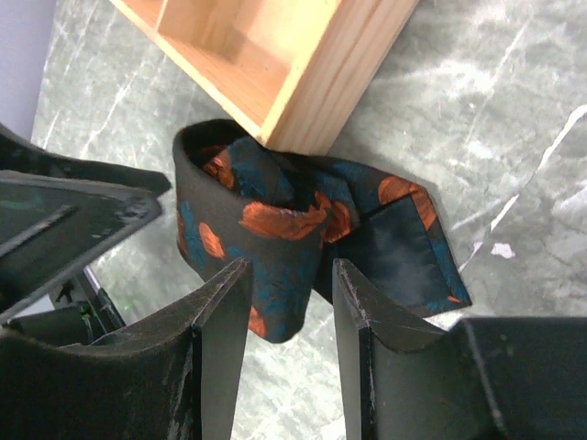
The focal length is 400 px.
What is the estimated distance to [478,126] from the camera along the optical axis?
0.542ft

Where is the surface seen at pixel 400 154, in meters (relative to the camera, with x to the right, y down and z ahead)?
(0.051, -0.031, 0.188)

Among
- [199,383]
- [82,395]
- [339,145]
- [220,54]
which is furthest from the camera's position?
[220,54]

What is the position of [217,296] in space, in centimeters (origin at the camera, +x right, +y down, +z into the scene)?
(-1.9, 2.0, 10.3)

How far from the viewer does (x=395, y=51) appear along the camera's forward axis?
0.615 feet

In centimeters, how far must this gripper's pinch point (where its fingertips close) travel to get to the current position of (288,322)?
3.7

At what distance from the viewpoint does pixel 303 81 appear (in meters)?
0.165

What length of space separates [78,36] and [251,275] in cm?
39.3

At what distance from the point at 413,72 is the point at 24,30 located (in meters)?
0.480

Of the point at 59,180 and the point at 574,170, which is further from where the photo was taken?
the point at 59,180

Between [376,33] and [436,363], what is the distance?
16.8 centimetres

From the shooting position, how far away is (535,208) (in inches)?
6.01

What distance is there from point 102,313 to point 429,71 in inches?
14.14

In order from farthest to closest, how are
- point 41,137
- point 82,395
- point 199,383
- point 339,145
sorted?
point 41,137
point 339,145
point 199,383
point 82,395

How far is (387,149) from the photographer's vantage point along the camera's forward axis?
19.3cm

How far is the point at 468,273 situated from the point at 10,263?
7.67 inches

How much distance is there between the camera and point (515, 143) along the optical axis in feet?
0.513

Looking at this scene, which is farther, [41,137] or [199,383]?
[41,137]

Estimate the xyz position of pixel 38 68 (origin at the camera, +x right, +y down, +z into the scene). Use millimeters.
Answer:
(-310, -185, 490)

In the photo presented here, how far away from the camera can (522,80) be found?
0.503 feet

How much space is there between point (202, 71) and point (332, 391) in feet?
0.613

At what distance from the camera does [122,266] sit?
36.9 centimetres

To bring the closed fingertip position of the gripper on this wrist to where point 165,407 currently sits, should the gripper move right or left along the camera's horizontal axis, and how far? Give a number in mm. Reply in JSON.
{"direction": "left", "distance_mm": 19}

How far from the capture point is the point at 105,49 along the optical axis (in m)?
0.374

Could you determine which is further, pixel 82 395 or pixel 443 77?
pixel 443 77

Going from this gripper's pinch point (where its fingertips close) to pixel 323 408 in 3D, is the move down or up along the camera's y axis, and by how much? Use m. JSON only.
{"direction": "down", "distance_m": 0.089}

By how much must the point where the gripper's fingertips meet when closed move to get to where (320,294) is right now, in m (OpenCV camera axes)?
(0.016, 0.023, 0.070)
